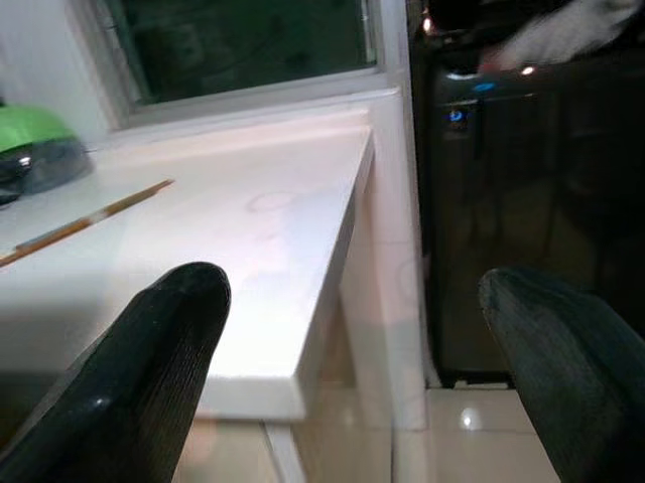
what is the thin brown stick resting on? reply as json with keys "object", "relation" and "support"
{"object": "thin brown stick", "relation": "on", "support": "white countertop"}
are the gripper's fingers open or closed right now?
open, with a wide gap
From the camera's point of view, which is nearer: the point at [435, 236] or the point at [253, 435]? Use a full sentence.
Measured from the camera, the closer of the point at [435, 236] and the point at [253, 435] is the point at [253, 435].
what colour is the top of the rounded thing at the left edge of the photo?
bright green
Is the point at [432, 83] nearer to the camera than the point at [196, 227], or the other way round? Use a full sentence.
Comparing the point at [196, 227] with the point at [432, 83], the nearer to the camera is the point at [196, 227].
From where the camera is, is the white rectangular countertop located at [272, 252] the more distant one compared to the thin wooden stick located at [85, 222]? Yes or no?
no
